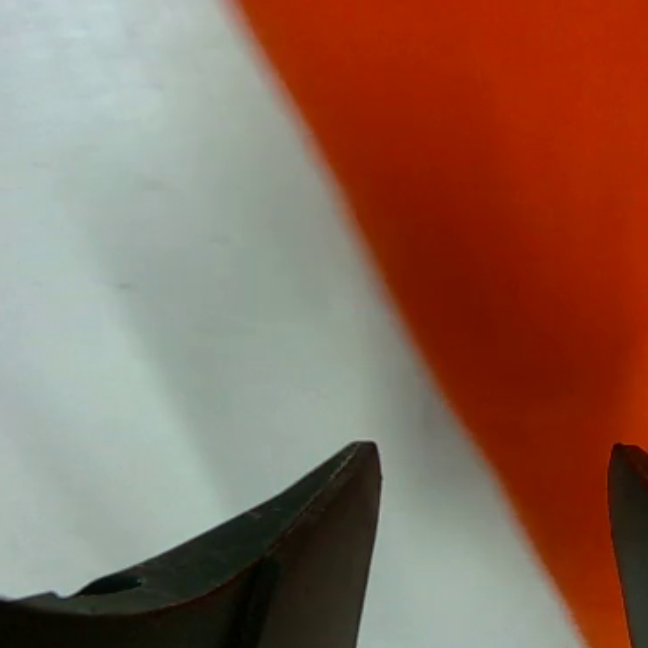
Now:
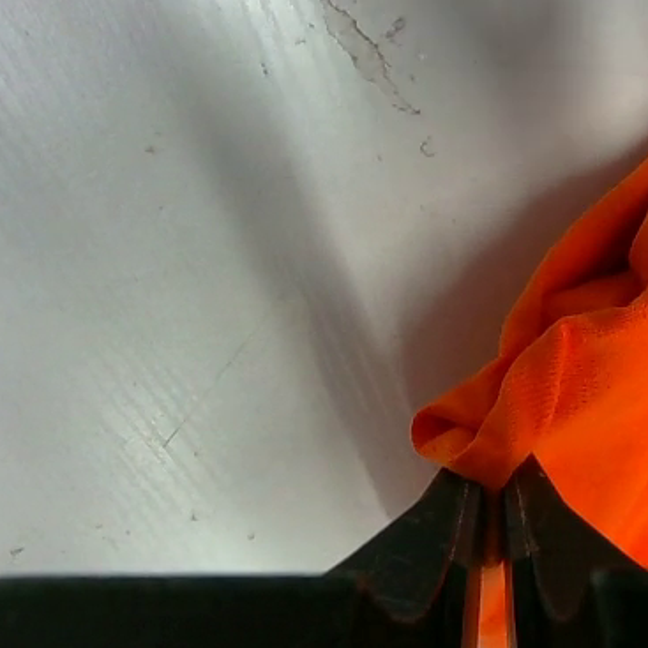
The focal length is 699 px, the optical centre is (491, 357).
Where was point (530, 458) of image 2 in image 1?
on the gripper
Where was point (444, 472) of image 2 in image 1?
on the gripper
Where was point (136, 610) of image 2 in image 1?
on the gripper
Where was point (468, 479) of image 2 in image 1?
on the gripper
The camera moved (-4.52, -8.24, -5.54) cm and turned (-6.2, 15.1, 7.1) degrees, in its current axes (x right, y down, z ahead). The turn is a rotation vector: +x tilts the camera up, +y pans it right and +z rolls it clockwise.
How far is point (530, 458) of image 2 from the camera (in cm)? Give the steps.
Match in image 1: it moves with the camera, so can't triangulate
Depth by eye ≈ 12.9 cm
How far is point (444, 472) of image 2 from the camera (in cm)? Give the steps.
Match in image 1: it moves with the camera, so can't triangulate
Depth by eye ≈ 12.1 cm
